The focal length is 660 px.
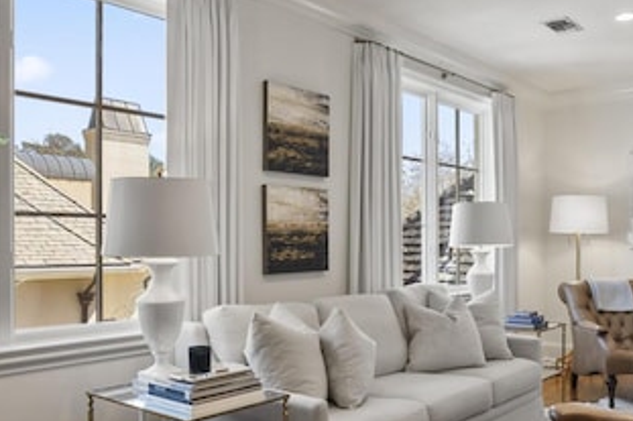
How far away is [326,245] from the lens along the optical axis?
405 cm

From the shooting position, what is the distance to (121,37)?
3347mm

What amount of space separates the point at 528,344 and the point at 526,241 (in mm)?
2167

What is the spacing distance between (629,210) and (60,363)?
502 centimetres

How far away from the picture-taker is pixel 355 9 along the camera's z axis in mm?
4237

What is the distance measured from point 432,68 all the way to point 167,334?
3.11m

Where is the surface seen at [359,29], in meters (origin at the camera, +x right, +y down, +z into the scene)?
(0.29, -1.17, 4.33)

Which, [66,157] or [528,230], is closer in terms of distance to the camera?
[66,157]

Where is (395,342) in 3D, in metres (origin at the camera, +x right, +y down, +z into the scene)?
(0.46, 0.75, 3.72)

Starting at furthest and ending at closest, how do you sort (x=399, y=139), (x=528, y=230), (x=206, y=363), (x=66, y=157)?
(x=528, y=230)
(x=399, y=139)
(x=66, y=157)
(x=206, y=363)

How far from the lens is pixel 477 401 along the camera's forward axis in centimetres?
331

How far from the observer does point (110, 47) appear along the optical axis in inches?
130

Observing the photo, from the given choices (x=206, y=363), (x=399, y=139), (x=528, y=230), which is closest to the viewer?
(x=206, y=363)

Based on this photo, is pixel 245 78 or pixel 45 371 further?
pixel 245 78

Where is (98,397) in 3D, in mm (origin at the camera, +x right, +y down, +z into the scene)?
(-826, 724, 2633)

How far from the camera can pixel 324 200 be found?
13.2 ft

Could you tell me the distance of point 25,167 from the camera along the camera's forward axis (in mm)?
2948

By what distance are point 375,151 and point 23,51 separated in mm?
2094

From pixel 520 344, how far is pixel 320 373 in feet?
5.83

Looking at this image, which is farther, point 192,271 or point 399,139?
point 399,139

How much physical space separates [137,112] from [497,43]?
2.85 meters

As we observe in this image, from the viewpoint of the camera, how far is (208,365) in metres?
2.61

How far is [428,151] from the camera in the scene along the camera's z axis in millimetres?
5182
